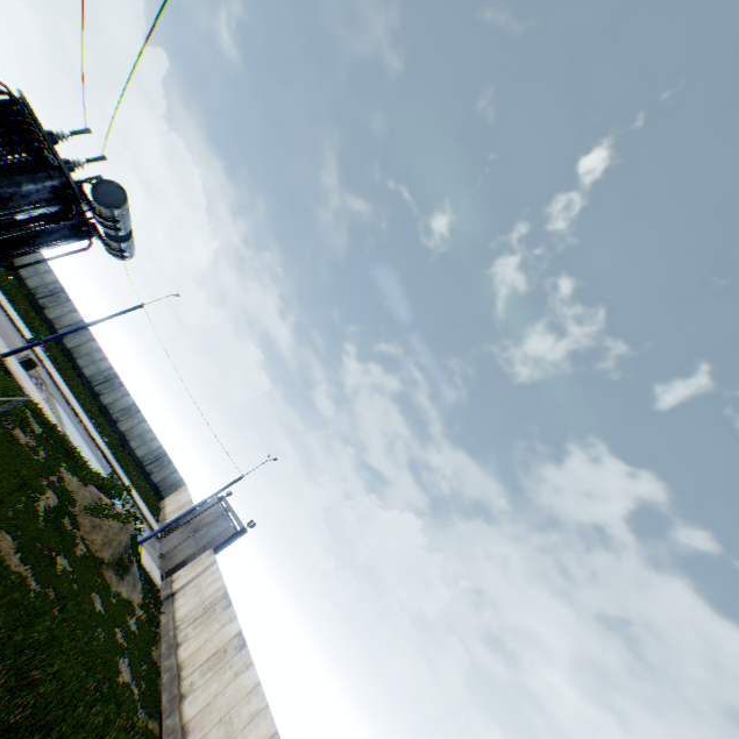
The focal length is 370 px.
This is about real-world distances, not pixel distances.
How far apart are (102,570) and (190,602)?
5.87 m

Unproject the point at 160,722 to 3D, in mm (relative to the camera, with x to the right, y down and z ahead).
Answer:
(-8388, 13979, 14651)

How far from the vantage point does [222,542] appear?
27664mm

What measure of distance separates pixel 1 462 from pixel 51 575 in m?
4.67

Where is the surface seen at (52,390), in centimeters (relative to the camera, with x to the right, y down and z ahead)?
(-2453, 164, 2846)

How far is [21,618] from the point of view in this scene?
10.3 m

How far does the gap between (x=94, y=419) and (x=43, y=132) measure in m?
35.1

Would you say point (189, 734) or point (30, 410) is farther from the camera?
point (30, 410)

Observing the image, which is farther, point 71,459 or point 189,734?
point 71,459

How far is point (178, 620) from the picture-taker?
798 inches

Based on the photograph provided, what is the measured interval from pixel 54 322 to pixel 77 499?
33657 mm

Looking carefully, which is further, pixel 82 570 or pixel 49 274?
pixel 49 274

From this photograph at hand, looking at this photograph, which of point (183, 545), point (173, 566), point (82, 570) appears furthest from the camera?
point (183, 545)

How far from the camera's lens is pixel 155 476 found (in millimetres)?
45109

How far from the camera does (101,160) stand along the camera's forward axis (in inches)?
394

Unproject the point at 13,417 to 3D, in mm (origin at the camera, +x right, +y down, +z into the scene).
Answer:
(-15699, 2104, 16186)

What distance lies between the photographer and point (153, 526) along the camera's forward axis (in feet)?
109

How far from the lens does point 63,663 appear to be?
34.3 feet

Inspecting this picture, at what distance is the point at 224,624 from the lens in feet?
60.1

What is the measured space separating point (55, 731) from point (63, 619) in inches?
156

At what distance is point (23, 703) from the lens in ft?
27.9

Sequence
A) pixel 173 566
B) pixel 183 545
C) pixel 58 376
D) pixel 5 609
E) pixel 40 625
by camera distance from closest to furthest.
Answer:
pixel 5 609 < pixel 40 625 < pixel 173 566 < pixel 183 545 < pixel 58 376

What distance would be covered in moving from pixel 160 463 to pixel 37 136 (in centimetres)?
4393
